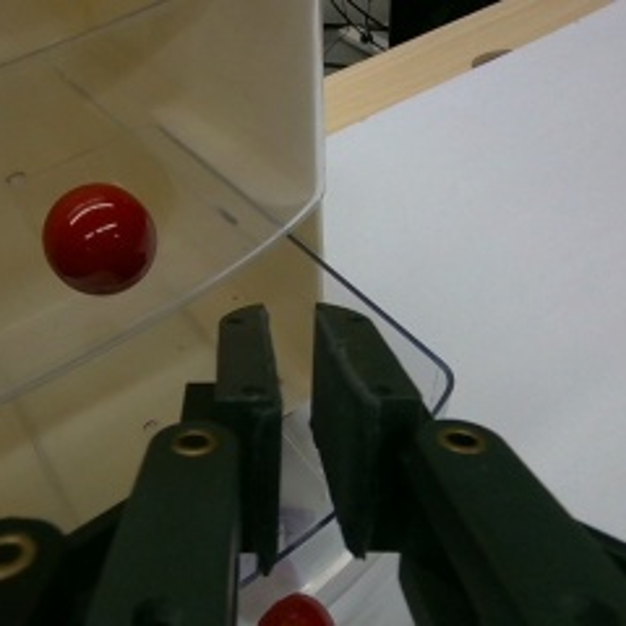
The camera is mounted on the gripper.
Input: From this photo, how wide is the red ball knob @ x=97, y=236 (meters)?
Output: 0.017
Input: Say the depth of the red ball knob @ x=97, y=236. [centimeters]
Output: 8.6
